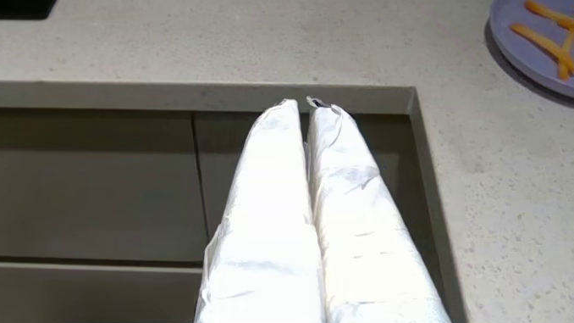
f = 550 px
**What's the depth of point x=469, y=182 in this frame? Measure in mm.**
Around 470 millimeters.

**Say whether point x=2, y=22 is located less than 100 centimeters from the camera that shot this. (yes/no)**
Yes

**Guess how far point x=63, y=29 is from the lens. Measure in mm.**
Approximately 579 millimeters.

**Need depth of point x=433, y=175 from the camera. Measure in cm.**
That's 47.9 centimeters.

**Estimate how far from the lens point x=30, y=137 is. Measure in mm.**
Depth: 615 millimeters.

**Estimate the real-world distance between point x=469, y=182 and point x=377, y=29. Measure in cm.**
It's about 21.0 centimeters.

